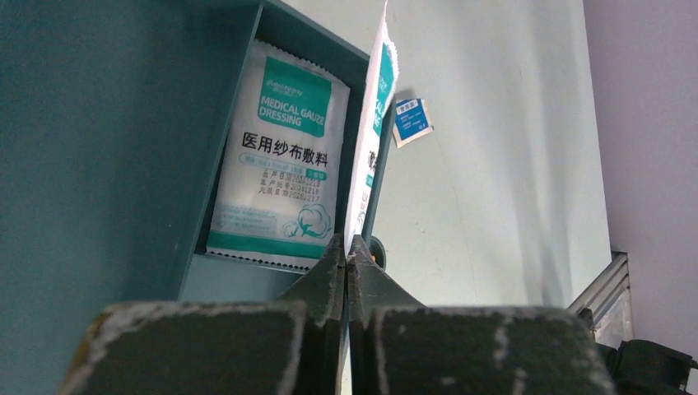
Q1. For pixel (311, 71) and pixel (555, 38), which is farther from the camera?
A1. pixel (555, 38)

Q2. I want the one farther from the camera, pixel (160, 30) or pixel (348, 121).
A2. pixel (348, 121)

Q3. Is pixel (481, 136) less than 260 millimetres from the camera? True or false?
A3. false

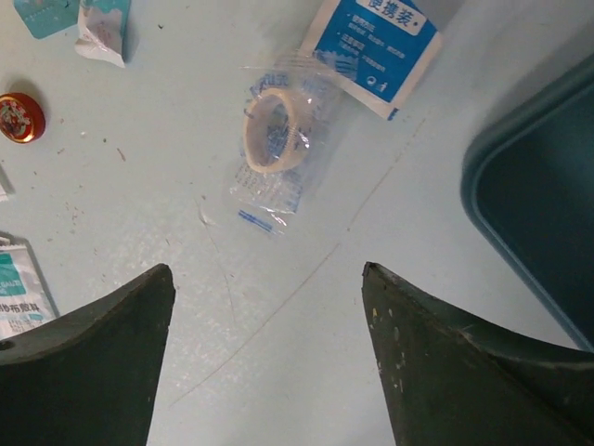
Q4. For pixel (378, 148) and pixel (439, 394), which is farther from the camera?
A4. pixel (378, 148)

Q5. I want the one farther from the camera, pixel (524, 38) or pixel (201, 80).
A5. pixel (201, 80)

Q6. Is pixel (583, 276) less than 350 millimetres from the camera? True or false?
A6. true

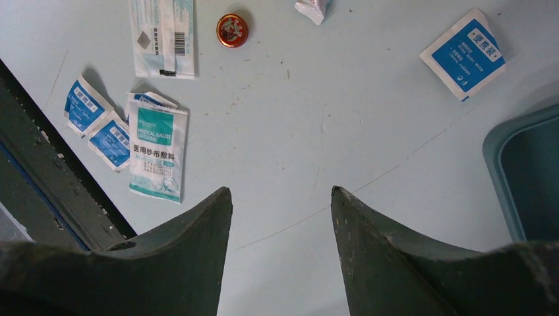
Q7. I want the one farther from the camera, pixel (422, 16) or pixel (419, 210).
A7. pixel (419, 210)

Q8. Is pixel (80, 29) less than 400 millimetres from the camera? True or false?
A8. true

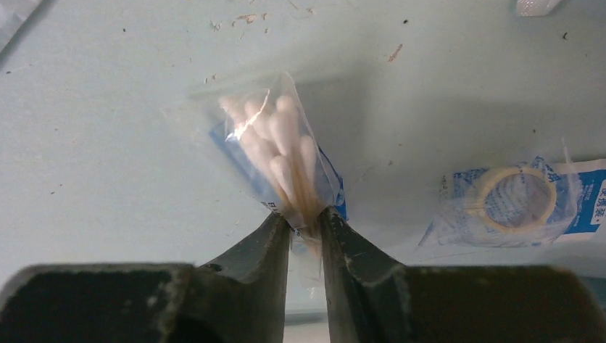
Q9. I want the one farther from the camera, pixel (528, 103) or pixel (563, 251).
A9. pixel (563, 251)

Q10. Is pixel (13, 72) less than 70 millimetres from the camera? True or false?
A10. false

